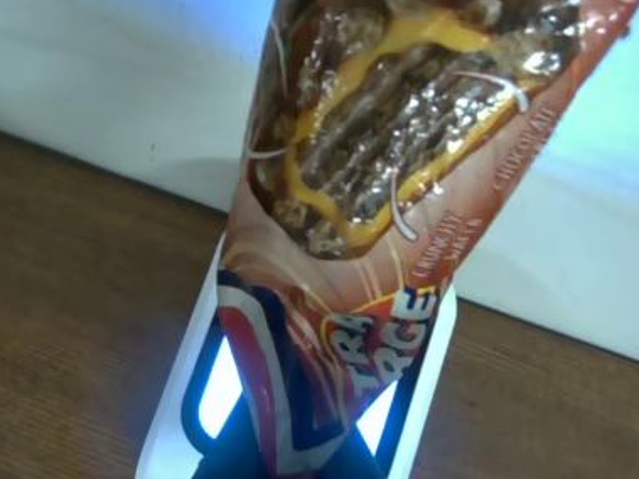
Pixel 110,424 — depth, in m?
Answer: Roughly 0.243 metres from the viewpoint.
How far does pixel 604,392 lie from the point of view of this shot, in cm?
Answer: 28.9 centimetres, roughly.
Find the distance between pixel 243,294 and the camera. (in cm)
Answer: 6.6 centimetres or so.
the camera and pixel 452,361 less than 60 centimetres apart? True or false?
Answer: True.
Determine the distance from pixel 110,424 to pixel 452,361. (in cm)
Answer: Around 16.6 centimetres.
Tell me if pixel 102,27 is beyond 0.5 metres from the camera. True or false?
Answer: False.
